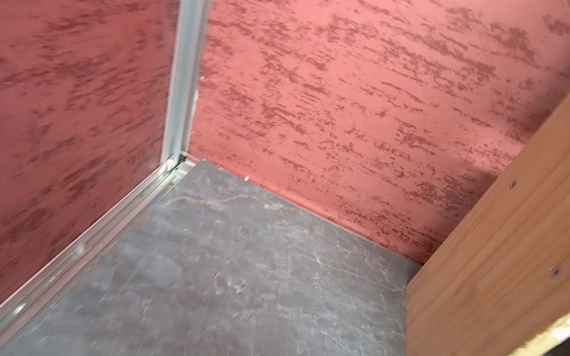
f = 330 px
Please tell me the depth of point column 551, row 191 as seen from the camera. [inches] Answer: 12 in
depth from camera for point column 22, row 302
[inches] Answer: 14 in
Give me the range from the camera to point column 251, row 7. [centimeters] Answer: 48 cm
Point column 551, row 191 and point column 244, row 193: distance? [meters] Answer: 0.38 m
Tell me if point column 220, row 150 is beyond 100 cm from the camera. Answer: Nope
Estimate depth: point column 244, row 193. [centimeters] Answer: 54 cm
